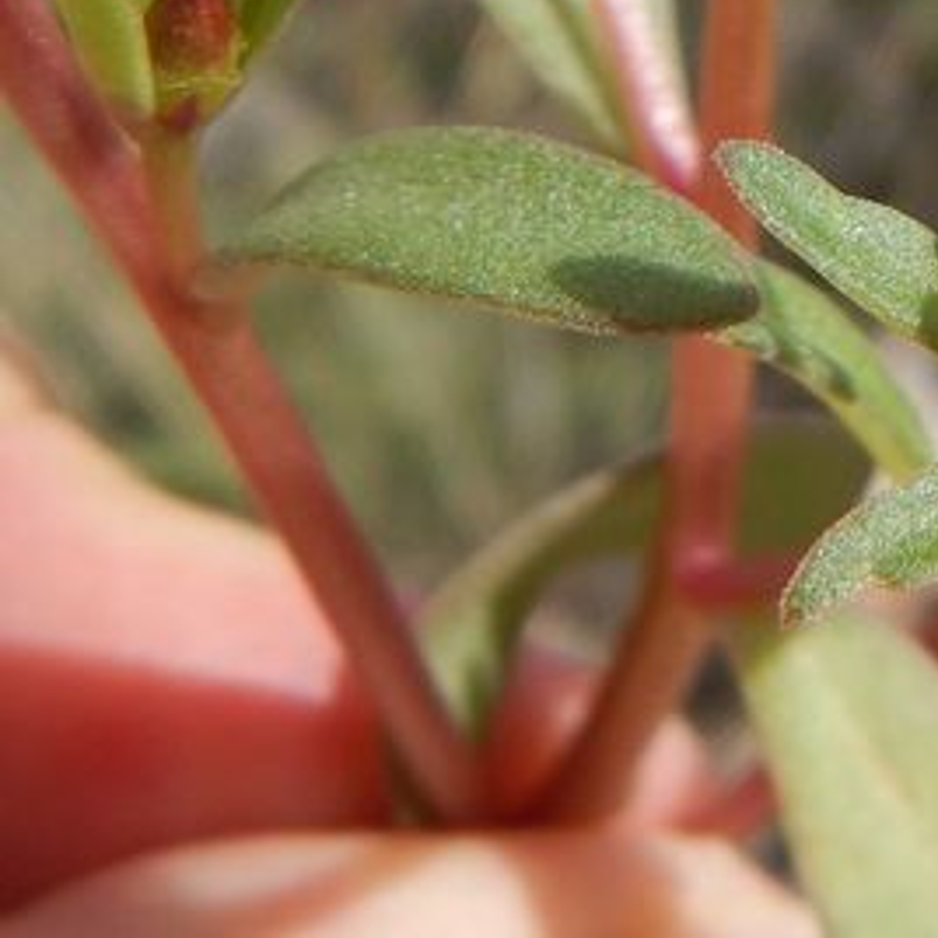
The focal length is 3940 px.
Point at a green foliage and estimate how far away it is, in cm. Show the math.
Location: (509, 229)
Edge pixels: (278, 201), (747, 271)
Size in pixels = √((747 − 278)² + (271 − 201)²) = 474 px
Physical size ≈ 1.6 cm
Distance = focal length × physical size / size in pixels = 3940 × 1.6 / 474 = 13.3 cm
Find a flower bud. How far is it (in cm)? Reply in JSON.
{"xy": [194, 43], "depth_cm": 12.9}
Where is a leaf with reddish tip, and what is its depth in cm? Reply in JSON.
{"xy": [92, 5], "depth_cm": 12.8}
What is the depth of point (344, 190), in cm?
13.4
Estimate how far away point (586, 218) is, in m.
0.129
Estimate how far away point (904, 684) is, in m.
0.162
